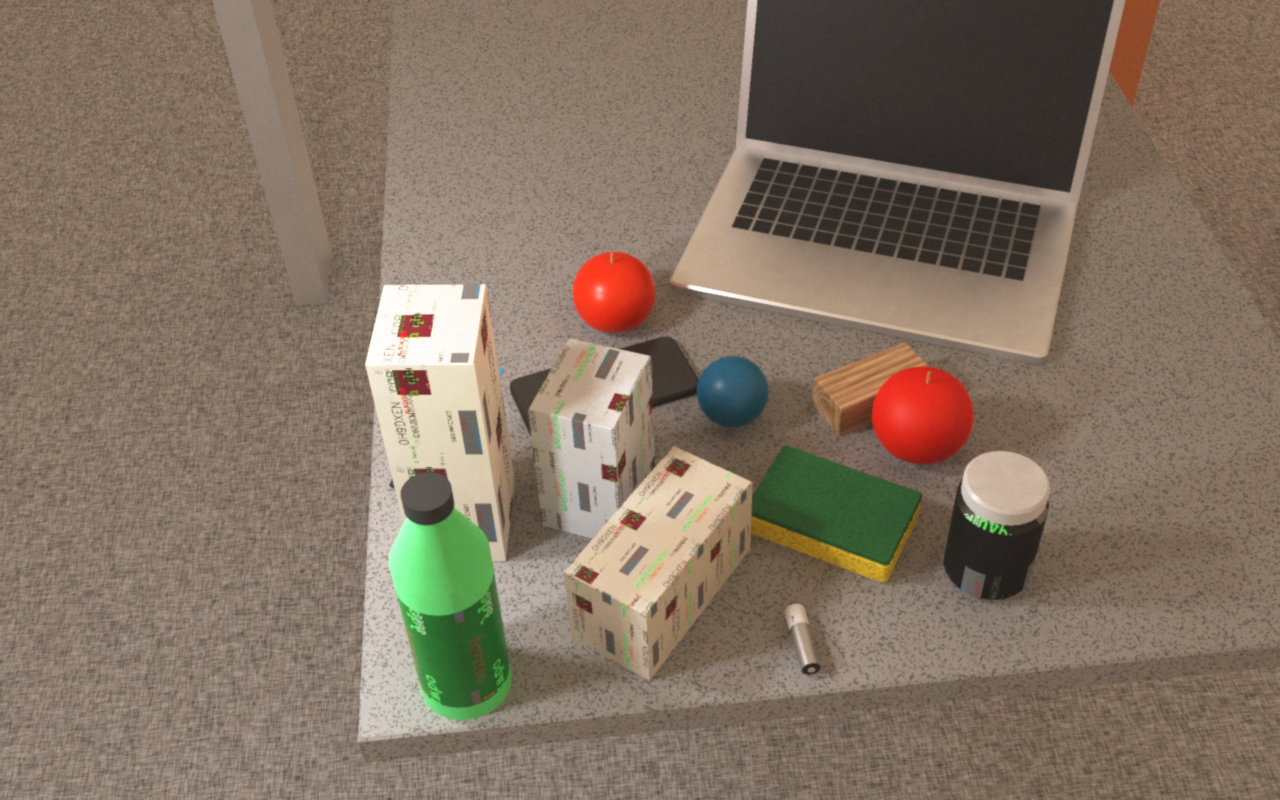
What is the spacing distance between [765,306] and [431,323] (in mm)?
384

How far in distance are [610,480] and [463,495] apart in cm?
10.3

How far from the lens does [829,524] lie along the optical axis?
1005 mm

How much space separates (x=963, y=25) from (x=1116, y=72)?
5.218 feet

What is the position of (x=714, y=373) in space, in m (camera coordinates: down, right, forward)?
(-0.021, 0.058, 1.081)

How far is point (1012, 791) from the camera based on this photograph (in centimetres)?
180.4

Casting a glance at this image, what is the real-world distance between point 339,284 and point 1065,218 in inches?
63.10

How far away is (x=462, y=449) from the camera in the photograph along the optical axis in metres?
0.938

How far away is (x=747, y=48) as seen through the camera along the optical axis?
131.0cm

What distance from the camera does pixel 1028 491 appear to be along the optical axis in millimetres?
927

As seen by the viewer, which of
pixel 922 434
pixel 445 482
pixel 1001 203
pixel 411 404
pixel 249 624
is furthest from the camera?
pixel 249 624

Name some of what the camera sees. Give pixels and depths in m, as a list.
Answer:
- laptop (908,167): 1.319 m

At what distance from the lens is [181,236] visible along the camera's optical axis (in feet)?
8.793

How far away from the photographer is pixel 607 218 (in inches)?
51.50

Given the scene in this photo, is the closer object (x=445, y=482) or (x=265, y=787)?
(x=445, y=482)

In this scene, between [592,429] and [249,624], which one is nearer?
[592,429]

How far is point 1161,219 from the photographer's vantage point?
1.281 meters

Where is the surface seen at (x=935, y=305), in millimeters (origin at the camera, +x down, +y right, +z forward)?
(-81, 252, 1190)
